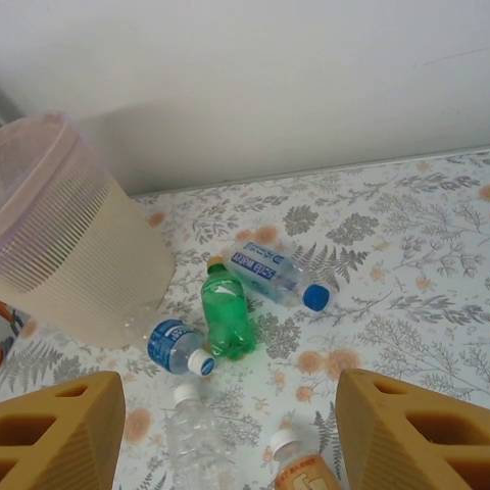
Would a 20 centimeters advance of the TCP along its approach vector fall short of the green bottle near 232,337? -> Yes
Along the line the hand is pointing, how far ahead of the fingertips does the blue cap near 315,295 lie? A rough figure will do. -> Roughly 35 centimeters
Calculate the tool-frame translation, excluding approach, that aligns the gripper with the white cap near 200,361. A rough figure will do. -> 4 centimeters to the left, 29 centimeters down
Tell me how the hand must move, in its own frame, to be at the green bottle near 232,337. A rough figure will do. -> 1 centimeter to the right, 26 centimeters down, 33 centimeters forward
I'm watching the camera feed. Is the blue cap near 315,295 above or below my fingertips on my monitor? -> Above
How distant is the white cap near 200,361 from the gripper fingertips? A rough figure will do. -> Roughly 44 centimeters
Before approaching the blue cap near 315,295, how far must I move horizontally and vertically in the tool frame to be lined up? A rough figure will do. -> 11 centimeters to the right, 21 centimeters down
